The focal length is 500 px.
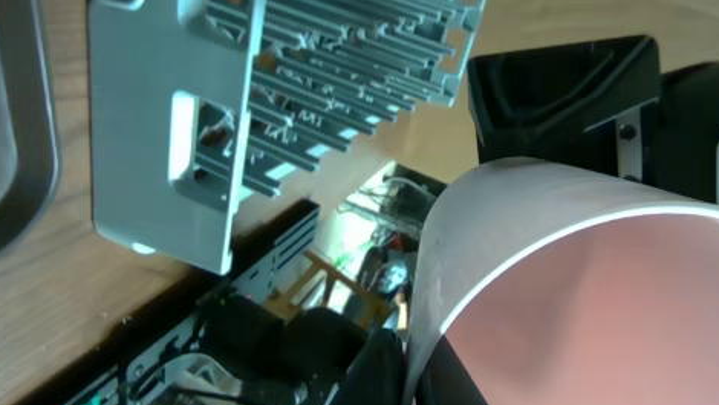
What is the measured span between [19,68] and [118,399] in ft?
0.891

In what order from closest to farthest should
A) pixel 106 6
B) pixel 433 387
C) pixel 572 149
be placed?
pixel 433 387 < pixel 572 149 < pixel 106 6

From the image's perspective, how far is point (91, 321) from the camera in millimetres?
376

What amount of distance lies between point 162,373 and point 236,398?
0.068 metres

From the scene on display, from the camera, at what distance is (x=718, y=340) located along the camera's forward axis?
98mm

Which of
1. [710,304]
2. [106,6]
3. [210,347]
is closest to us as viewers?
[710,304]

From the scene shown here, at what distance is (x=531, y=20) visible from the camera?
0.753 metres

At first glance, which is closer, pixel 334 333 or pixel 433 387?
pixel 433 387

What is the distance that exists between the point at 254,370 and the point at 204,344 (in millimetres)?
62

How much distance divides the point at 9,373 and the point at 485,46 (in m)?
0.730

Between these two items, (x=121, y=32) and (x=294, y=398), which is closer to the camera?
(x=121, y=32)

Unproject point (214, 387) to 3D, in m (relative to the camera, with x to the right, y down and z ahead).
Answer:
(-0.132, 0.170, 0.479)

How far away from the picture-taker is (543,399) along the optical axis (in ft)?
0.423

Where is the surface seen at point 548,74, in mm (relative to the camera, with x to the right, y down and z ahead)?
(60, -41, 151)

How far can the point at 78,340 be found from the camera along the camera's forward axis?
37.4 cm

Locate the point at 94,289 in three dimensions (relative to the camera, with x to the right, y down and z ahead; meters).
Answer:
(-0.184, 0.060, 0.366)

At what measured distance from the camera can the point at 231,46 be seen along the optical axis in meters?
0.246

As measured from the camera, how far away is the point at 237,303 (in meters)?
0.473

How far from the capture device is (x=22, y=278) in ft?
1.011

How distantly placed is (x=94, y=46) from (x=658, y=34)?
2.385ft

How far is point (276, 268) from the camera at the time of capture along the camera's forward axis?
22.63 inches

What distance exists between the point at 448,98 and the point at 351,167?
0.565 feet

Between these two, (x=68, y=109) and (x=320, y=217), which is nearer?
(x=68, y=109)
